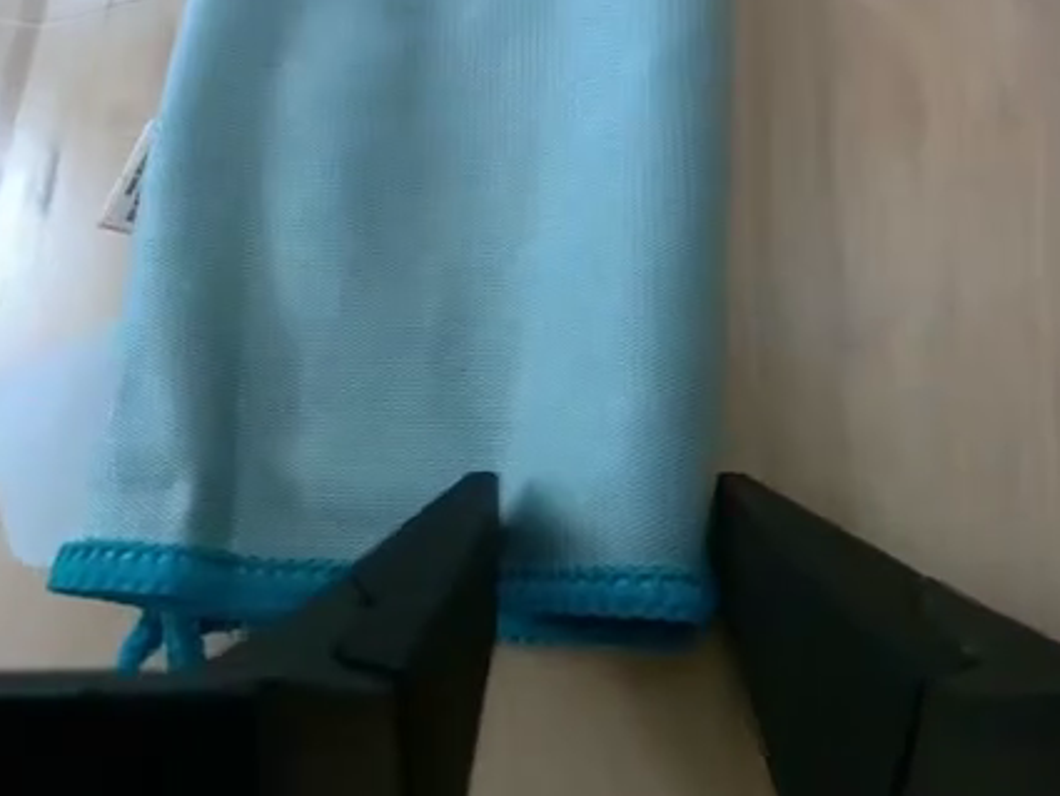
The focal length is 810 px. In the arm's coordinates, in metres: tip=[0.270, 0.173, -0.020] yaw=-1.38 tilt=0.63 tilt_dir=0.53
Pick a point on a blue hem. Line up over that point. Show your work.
Blue hem: pixel (572, 605)
Spot straight below the gripper: (621, 514)
Gap right in the image ≈ -0.004 m
Gap up in the image ≈ -0.011 m
Image right, in the arm's axes = (cos(yaw), sin(yaw)) = (cos(-1.38), sin(-1.38)) = (0.190, -0.982)
Image up, in the arm's axes = (-sin(yaw), cos(yaw)) = (0.982, 0.190)
Move = gap right × image right + gap up × image up = -0.004 × (0.190, -0.982) + (-0.011) × (0.982, 0.190) = (-0.012, 0.002) m
Target = tip + move = (0.270, 0.173) + (-0.012, 0.002) = (0.258, 0.175) m
Distance to move = √((-0.012)² + 0.002²) = 0.012 m
Lined up already (within 0.02 m)? 0.012 < 0.02, so yes
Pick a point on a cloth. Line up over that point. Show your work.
Cloth: pixel (422, 295)
Spot straight below the gripper: (621, 514)
Gap right in the image ≈ -0.028 m
Gap up in the image ≈ 0.032 m
Image right, in the arm's axes = (cos(yaw), sin(yaw)) = (cos(-1.38), sin(-1.38)) = (0.190, -0.982)
Image up, in the arm's axes = (-sin(yaw), cos(yaw)) = (0.982, 0.190)
Move = gap right × image right + gap up × image up = -0.028 × (0.190, -0.982) + 0.032 × (0.982, 0.190) = (0.026, 0.034) m
Target = tip + move = (0.270, 0.173) + (0.026, 0.034) = (0.296, 0.207) m
Distance to move = √(0.026² + 0.034²) = 0.043 m
Lined up already (within 0.02 m)? 0.043 ≥ 0.02, so no
